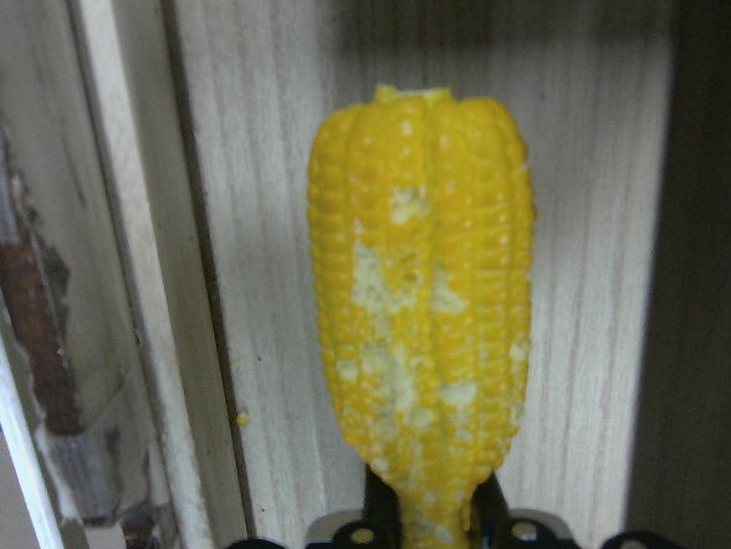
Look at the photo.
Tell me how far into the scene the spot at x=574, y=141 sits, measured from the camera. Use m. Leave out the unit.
0.184
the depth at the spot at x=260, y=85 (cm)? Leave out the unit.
17.7
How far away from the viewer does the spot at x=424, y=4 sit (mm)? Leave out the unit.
172
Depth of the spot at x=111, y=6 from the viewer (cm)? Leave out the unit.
12.7
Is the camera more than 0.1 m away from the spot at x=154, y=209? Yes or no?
Yes
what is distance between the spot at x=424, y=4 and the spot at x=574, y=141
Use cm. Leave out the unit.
6.4
